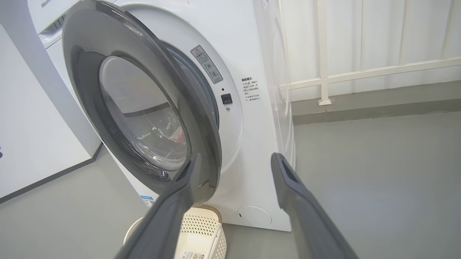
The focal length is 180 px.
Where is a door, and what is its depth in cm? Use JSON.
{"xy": [90, 71], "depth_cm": 40.5}
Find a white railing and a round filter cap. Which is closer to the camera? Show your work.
White railing: pixel (323, 71), depth ~ 91.4 cm
Round filter cap: pixel (254, 216), depth ~ 51.2 cm
Depths: 51.2 < 91.4
Closer to the camera: round filter cap
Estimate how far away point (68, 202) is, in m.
0.988
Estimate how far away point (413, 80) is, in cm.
88.6
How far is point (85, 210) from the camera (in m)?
0.883
